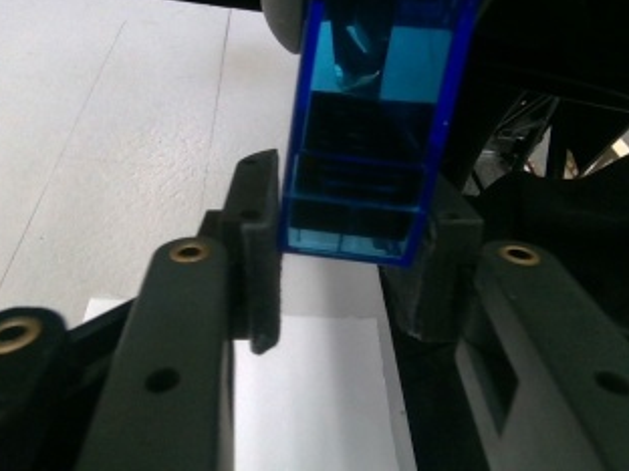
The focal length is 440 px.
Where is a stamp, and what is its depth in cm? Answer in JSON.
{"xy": [357, 190], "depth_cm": 8.4}
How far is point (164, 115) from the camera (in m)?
0.32
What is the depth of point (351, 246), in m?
0.09
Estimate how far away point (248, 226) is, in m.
0.08
